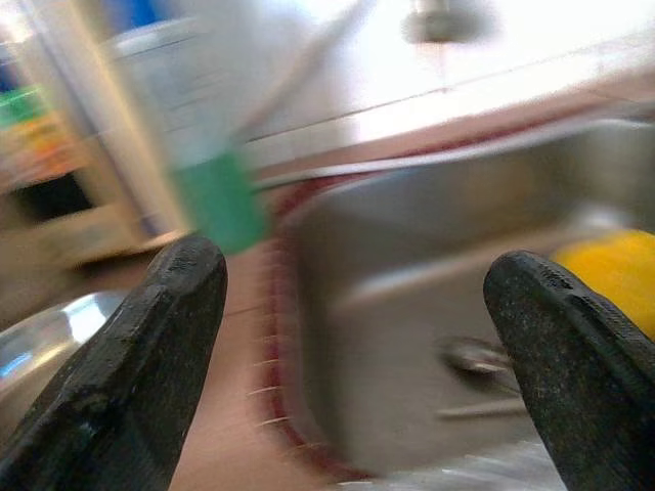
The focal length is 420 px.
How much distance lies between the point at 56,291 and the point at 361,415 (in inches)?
10.64

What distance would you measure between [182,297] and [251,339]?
0.19m

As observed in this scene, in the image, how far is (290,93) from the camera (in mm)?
465

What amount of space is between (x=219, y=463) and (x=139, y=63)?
245 mm

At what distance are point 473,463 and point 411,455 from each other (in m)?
0.21

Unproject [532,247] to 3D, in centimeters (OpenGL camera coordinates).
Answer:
(23.3, -0.1, -47.5)

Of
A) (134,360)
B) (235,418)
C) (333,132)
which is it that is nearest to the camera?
(134,360)

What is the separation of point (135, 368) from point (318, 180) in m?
0.39

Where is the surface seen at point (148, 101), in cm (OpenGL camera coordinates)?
(-12.5, 9.9, -28.0)

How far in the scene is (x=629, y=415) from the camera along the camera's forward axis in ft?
0.19

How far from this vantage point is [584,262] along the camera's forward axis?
0.39 m

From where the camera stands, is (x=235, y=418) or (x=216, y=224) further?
(x=216, y=224)

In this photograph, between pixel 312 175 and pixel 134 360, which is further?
pixel 312 175

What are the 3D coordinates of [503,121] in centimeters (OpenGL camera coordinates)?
(19.6, 14.3, -46.8)

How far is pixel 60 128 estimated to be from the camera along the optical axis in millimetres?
287

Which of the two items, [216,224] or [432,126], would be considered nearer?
[216,224]

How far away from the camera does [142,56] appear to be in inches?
10.49

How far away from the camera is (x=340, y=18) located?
43.2 centimetres

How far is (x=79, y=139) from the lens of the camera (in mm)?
293

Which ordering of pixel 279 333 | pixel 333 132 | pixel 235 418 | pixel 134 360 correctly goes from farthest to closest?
pixel 333 132, pixel 279 333, pixel 235 418, pixel 134 360

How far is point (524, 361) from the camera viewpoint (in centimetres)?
8.5

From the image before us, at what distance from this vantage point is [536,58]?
481 millimetres

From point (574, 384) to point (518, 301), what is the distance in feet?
0.07
